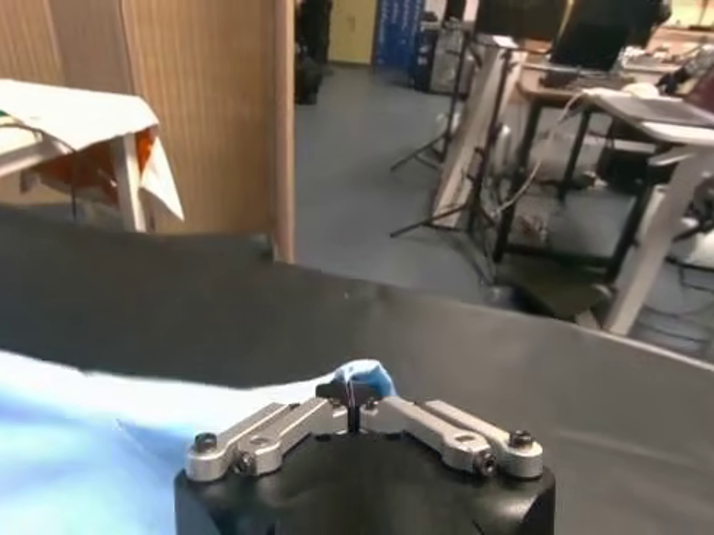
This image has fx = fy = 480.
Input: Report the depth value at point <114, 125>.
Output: 0.98 metres
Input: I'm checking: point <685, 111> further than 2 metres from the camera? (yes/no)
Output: no
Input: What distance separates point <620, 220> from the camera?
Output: 2.88 metres
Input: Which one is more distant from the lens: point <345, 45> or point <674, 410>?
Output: point <345, 45>
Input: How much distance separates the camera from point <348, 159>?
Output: 3.46 metres
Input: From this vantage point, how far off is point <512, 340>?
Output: 0.40 metres
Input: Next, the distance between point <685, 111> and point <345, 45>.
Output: 5.49 metres
